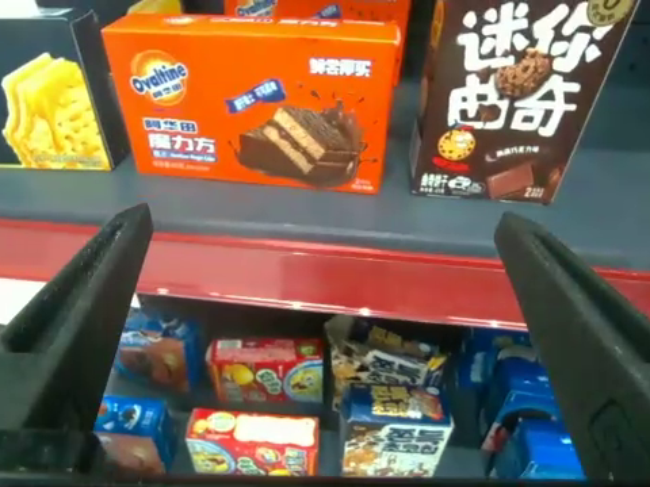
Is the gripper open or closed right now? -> The gripper is open.
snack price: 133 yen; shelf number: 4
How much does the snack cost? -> 133 yen
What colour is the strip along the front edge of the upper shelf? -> Red
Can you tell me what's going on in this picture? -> A gripper is in front of store-style shelves stocked with colourful boxes and packs of snacks, including an Ovaltine box on the upper shelf.
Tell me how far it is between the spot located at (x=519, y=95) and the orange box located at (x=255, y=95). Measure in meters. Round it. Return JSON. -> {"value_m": 0.15}
